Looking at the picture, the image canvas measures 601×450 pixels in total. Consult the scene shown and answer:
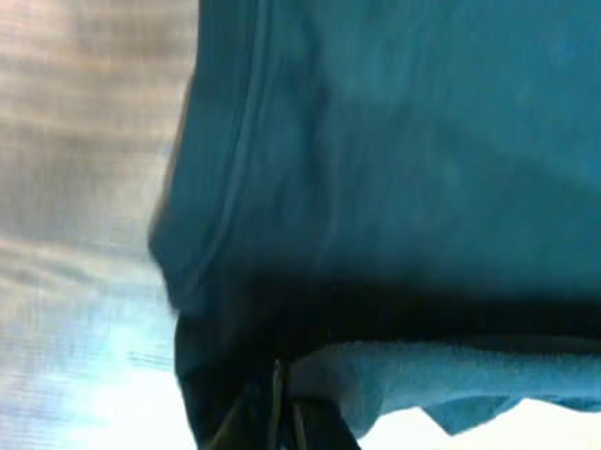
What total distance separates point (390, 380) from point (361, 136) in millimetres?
92

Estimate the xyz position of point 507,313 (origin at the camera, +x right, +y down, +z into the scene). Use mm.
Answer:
(89, 38, 195)

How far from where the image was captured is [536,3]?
160 mm

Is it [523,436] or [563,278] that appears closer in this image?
[563,278]

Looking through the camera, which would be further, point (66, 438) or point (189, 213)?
point (66, 438)

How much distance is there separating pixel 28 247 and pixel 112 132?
0.053 metres

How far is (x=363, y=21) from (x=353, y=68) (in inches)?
0.61

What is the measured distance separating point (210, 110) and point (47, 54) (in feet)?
0.178

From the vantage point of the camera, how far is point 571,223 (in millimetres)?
188

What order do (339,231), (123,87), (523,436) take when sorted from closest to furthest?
(123,87), (339,231), (523,436)

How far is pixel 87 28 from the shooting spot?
0.141 meters

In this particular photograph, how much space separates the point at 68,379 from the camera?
177 millimetres

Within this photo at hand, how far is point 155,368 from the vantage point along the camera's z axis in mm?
181

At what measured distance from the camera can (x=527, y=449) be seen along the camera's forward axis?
0.227 metres

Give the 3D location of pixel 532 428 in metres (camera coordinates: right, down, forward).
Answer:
(0.115, 0.101, 0.223)

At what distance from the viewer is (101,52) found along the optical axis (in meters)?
0.144

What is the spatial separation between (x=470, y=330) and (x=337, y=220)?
0.080 m

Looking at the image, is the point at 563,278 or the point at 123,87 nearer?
the point at 123,87

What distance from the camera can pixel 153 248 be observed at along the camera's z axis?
0.544ft

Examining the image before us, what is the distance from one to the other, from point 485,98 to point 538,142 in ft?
0.093

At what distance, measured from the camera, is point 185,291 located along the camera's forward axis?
6.72 inches

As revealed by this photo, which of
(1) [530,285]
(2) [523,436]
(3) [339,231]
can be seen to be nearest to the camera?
(3) [339,231]

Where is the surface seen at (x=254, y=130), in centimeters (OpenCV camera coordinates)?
(-1.6, -3.3, 15.6)
